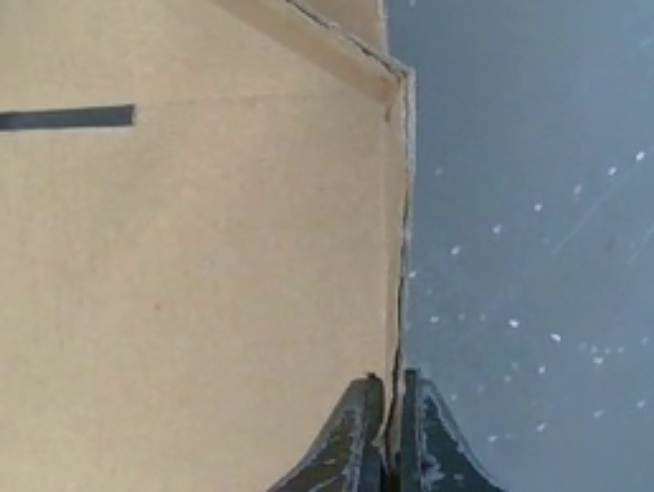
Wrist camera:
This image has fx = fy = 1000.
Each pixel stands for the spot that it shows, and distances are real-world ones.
distance from pixel [548, 128] to pixel [51, 290]: 162 mm
distance from pixel [434, 351] to pixel [607, 374]: 61 mm
distance from pixel [427, 181] to pixel [89, 338]: 122 mm
closer to viewer pixel [434, 351] vs pixel [39, 483]: pixel [39, 483]
